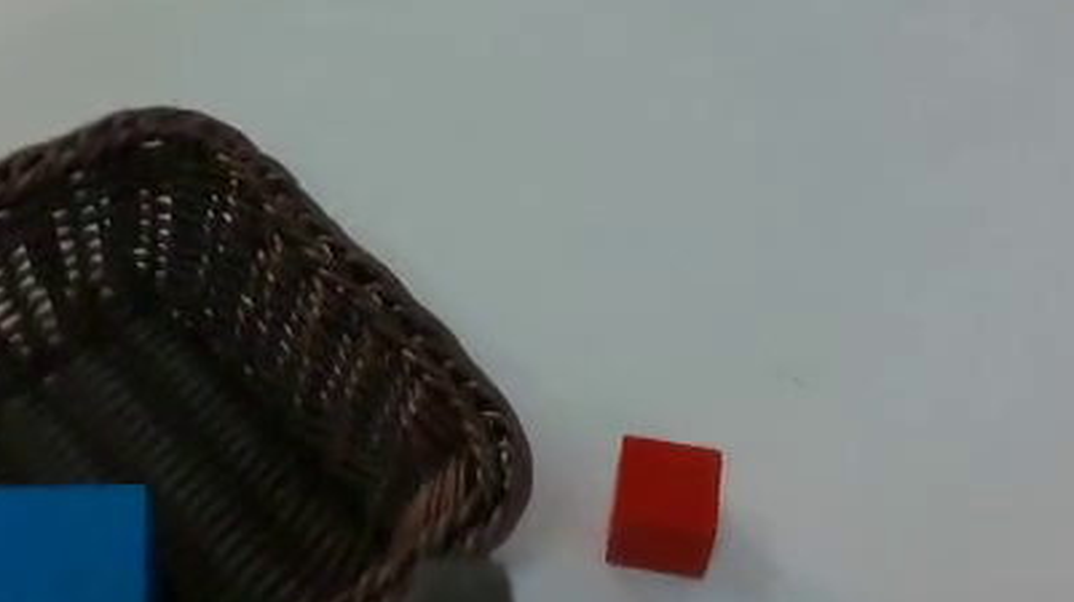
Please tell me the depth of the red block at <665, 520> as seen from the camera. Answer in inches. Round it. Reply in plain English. The camera sees the red block at <665, 520> at a depth of 18 in.
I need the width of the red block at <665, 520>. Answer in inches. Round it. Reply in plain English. For the red block at <665, 520>, the width is 1 in.
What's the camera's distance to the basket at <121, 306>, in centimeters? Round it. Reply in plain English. The basket at <121, 306> is at a depth of 53 cm.
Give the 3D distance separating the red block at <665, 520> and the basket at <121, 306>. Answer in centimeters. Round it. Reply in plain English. In the real scene, the red block at <665, 520> and the basket at <121, 306> are separated by 19 cm, point to point.
